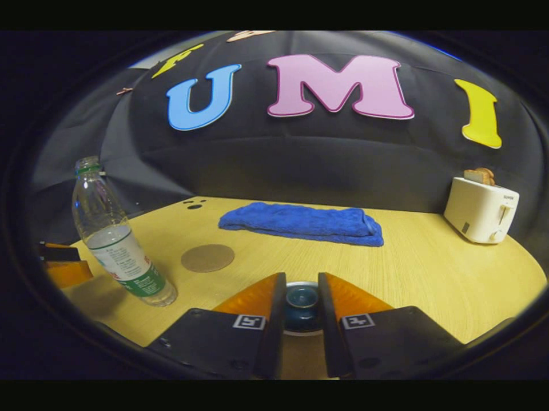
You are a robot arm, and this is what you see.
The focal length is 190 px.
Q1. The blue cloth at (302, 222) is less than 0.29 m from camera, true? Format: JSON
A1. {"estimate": false}

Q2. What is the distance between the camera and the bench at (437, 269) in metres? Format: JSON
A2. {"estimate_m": 0.198}

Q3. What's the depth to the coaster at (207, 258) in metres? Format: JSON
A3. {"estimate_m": 0.302}

